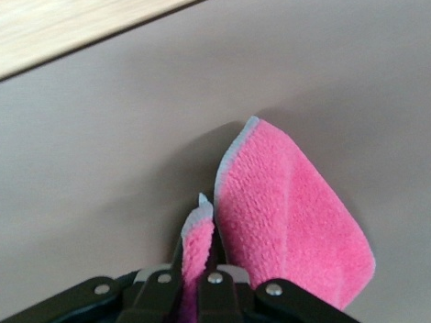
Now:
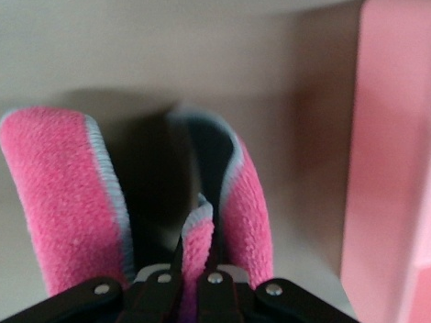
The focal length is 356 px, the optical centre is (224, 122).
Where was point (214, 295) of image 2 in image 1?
on the gripper
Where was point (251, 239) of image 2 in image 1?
moved
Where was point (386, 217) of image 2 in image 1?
out of view
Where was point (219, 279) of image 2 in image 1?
on the gripper
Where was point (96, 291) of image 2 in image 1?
on the gripper
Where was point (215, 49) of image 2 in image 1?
out of view
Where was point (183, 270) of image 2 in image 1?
on the gripper
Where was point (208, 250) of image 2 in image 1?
on the gripper
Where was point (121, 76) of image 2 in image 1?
out of view
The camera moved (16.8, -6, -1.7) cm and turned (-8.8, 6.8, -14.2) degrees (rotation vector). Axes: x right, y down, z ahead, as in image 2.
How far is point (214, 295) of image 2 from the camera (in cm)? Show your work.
Match in image 1: it moves with the camera, so can't triangulate
Depth ~ 10.7 cm
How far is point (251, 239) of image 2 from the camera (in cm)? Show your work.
Match in image 1: it moved, so can't triangulate
Depth ~ 14.7 cm
